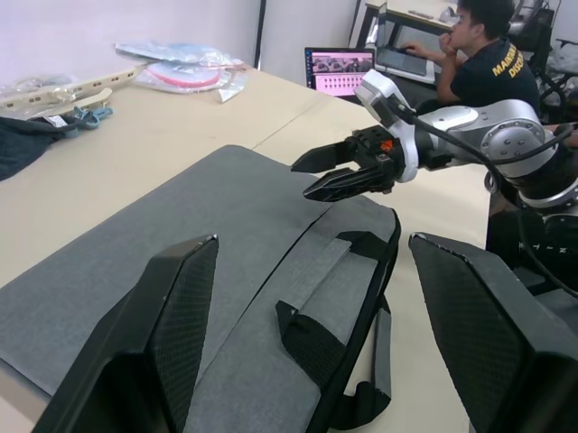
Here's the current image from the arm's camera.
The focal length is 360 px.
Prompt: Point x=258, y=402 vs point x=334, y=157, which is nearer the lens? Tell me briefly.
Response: Point x=258, y=402, by the look of it.

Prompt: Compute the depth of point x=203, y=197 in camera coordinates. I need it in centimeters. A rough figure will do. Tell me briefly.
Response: Depth: 42cm.

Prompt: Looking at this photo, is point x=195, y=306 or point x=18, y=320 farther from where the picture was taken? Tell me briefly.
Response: Point x=18, y=320.

